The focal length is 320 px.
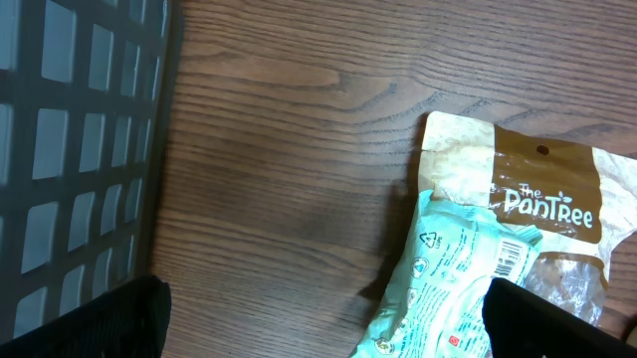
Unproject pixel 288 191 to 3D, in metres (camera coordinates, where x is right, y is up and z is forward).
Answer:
(-0.023, -0.008, 0.237)

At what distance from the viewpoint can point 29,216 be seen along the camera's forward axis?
116 mm

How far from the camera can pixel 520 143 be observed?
0.205 meters

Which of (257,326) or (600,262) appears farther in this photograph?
(257,326)

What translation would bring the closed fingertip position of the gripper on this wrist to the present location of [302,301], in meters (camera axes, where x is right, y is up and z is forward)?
(-0.012, -0.059, 0.150)

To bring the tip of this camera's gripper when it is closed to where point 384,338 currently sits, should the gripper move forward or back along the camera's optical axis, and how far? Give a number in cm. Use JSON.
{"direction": "forward", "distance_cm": 9.7}

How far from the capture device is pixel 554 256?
0.642 feet

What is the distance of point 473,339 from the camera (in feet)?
0.648

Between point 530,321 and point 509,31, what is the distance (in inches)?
8.25

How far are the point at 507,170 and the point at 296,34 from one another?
165 millimetres

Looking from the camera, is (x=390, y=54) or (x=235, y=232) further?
(x=235, y=232)

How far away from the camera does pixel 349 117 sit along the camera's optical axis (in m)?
0.228

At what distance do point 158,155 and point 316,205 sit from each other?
0.117m

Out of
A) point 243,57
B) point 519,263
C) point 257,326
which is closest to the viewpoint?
point 519,263

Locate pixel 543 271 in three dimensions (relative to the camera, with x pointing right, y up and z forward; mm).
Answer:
(140, -58, 200)

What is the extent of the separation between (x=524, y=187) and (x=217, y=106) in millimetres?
210

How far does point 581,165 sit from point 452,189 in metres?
0.087

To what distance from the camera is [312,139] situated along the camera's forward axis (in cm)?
23.1

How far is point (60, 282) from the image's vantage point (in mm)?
141

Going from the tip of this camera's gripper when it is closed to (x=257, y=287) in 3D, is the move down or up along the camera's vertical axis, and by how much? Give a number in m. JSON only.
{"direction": "down", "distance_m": 0.049}

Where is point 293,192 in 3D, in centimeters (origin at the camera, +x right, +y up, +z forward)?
(-1.9, -0.9, 23.7)

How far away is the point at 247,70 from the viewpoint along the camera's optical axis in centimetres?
22.9

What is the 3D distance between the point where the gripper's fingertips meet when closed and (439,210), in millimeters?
116

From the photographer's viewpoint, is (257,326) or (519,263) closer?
(519,263)

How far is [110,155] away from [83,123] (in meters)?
0.028

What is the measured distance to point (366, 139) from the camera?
0.229m

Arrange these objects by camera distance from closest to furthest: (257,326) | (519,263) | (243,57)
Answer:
(519,263), (243,57), (257,326)
